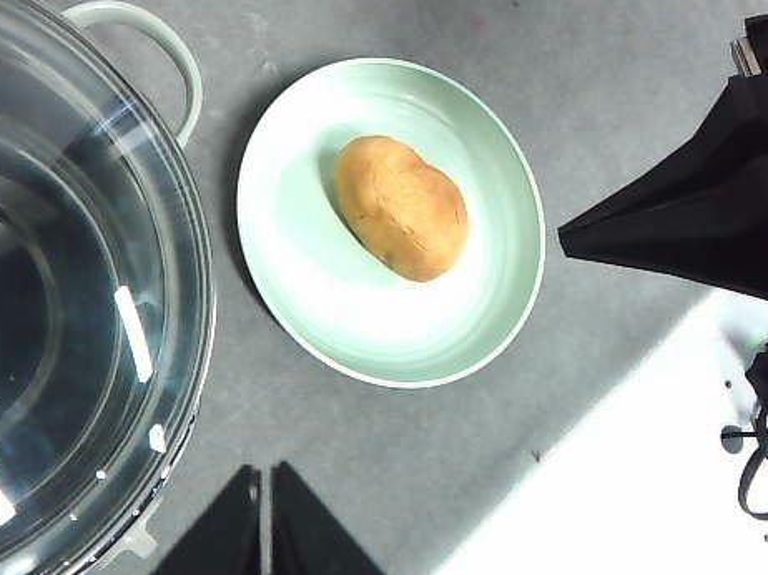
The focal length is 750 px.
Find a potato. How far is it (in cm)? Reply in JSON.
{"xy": [404, 208], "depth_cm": 43.6}
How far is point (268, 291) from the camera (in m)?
0.432
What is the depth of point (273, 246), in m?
0.452
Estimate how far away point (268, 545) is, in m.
0.358
